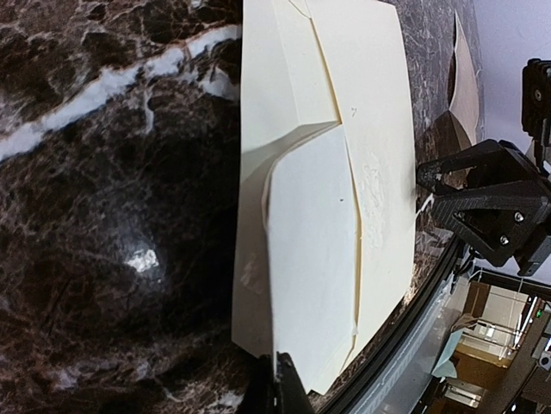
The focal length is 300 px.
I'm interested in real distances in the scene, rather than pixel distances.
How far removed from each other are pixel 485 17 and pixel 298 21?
2.199 ft

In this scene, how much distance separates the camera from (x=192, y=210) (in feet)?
0.274

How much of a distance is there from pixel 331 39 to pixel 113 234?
0.110m

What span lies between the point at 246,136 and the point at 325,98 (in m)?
0.043

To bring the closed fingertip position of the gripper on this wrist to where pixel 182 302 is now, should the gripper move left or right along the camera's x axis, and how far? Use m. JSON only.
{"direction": "left", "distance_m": 0.029}

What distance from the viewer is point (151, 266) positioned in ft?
0.254

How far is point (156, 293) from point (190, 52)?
0.228 feet

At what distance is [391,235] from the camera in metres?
0.178

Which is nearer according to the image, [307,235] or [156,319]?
[156,319]

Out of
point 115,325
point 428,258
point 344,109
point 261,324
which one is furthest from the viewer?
point 428,258

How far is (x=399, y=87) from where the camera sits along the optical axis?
0.526ft

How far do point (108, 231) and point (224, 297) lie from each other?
46mm

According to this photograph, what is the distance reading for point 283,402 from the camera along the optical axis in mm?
62

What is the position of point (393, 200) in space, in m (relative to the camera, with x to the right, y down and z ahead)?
(0.077, -0.005, 0.171)

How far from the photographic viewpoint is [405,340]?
10.91 inches

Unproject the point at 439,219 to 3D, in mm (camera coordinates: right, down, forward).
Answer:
(113, 7, 172)

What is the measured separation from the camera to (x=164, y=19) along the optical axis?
0.215 feet

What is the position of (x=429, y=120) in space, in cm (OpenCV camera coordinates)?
(13.3, -7.3, 21.2)

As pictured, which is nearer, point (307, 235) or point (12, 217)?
point (12, 217)

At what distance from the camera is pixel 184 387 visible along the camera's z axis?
3.58 inches

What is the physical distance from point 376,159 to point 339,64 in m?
0.056

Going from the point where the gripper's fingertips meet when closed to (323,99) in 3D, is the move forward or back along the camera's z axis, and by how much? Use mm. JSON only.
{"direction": "forward", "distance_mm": 19}

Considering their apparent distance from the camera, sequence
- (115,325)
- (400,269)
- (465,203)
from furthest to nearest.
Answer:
(400,269)
(465,203)
(115,325)

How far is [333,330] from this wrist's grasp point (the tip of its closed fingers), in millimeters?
62

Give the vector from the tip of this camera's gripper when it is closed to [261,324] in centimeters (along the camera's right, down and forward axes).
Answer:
(-0.5, -1.4, 0.4)

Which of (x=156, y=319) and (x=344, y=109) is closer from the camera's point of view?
(x=156, y=319)

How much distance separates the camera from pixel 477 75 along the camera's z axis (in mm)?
403
